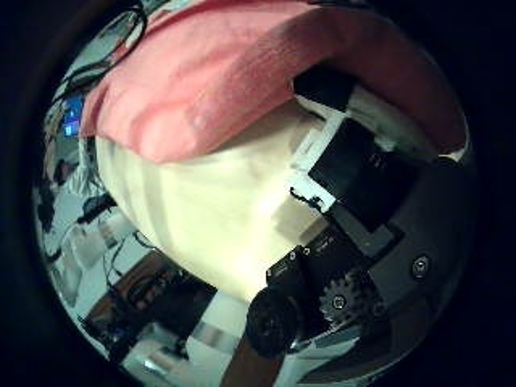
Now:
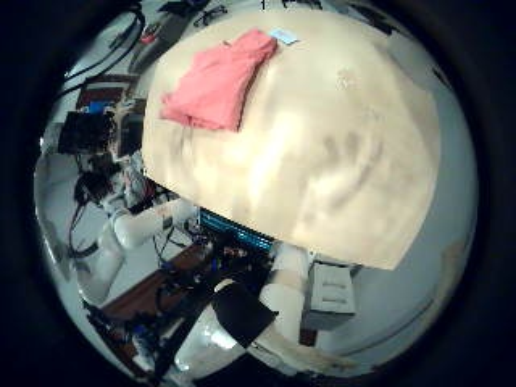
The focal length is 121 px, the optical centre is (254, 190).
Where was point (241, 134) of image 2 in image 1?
[136, 148]
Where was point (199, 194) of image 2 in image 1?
[129, 214]
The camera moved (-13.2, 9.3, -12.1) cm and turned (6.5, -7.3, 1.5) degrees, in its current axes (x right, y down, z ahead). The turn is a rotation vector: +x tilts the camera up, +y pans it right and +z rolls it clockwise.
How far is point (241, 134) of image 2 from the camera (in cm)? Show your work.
Match in image 1: (136, 148)
Lens distortion: too large to triangulate
Estimated depth ≈ 28.2 cm
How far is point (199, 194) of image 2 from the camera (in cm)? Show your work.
Match in image 1: (129, 214)
Lens distortion: too large to triangulate
Estimated depth ≈ 39.6 cm
